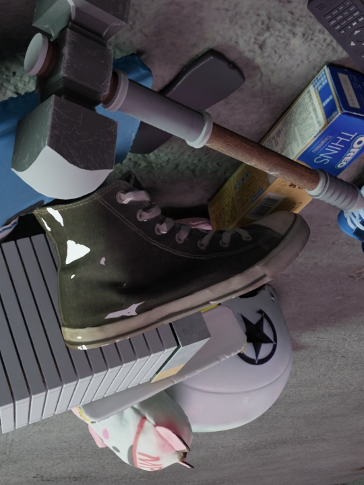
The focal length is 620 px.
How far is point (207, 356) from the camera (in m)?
0.69
